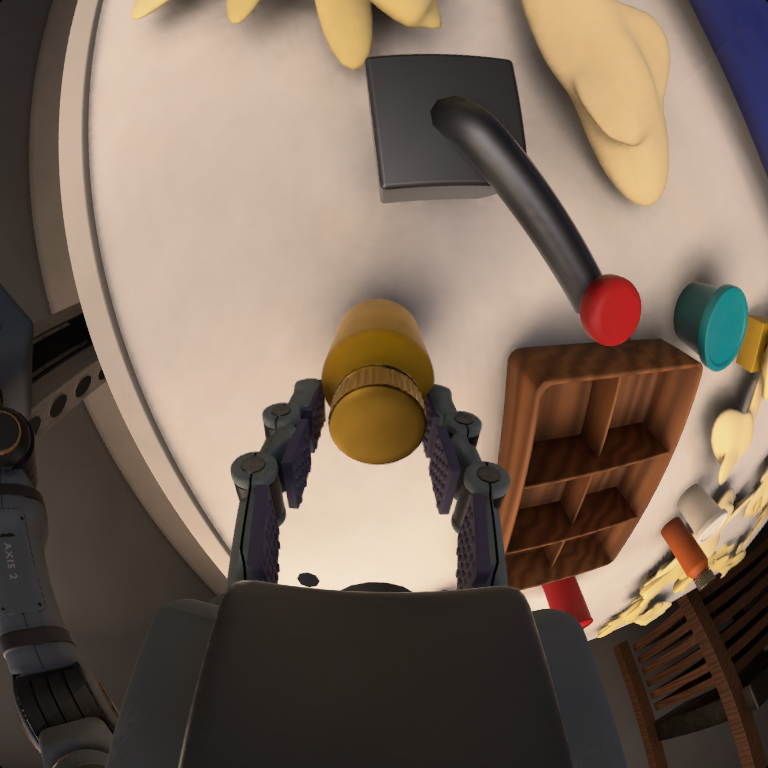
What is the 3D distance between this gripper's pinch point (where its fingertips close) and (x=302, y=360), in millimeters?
101

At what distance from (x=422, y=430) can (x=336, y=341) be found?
2.29 inches

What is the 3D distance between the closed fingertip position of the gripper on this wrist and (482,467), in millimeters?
56

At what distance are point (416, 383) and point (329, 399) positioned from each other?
4.1cm

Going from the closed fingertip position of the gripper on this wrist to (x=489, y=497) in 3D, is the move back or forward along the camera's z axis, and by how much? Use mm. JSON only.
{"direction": "back", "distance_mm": 52}

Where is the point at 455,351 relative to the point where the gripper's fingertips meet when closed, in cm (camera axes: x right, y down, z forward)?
(5.4, -3.9, 7.9)

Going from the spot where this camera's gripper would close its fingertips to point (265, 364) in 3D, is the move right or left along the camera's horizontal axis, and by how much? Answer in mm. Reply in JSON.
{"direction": "left", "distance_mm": 79}

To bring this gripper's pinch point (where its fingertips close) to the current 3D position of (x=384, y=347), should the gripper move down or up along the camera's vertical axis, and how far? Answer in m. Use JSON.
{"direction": "up", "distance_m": 0.031}

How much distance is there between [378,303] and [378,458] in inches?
3.64

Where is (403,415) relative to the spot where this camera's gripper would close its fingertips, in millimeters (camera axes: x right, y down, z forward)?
(12, -6, -25)

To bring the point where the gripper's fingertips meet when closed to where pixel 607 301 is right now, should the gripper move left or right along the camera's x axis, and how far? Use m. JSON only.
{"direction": "right", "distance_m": 0.074}

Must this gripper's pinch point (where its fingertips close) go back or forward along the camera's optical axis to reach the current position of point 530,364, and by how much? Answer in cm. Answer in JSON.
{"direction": "forward", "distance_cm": 5.0}

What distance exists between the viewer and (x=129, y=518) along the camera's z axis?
129.2cm

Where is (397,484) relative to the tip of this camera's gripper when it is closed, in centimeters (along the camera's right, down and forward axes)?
(1.7, 7.0, 13.5)

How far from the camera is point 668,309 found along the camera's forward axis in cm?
19.9

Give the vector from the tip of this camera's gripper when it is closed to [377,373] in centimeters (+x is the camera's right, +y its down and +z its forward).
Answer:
(0.3, -2.0, -2.2)

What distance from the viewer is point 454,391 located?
23.2 centimetres

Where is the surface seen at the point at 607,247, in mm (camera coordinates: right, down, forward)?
(159, -97, 181)

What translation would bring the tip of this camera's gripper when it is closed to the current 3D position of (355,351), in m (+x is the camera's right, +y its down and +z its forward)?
(-0.006, -0.030, -0.007)

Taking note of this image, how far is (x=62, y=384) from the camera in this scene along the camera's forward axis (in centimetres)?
42.0
